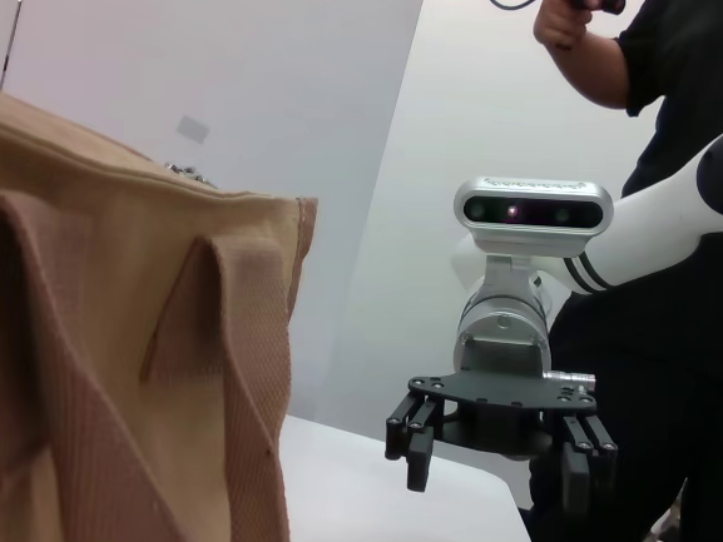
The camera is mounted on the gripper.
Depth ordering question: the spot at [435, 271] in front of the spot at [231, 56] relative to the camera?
no
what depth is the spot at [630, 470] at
roughly 95.3 centimeters
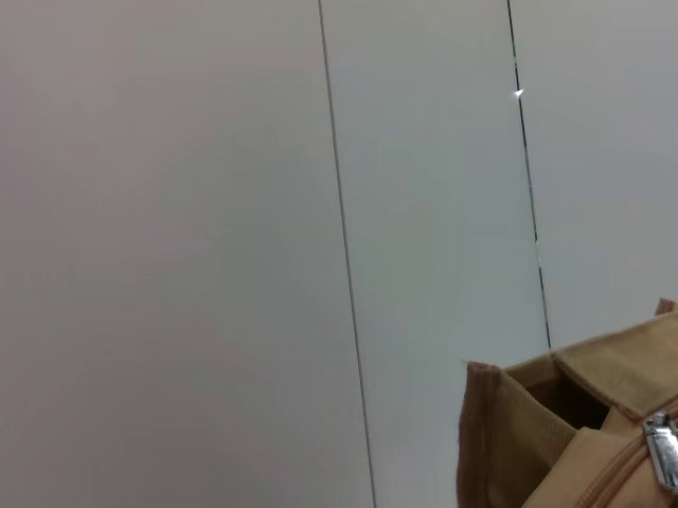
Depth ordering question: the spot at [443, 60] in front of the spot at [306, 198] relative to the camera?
no
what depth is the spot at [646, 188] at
roughly 77.9 centimeters
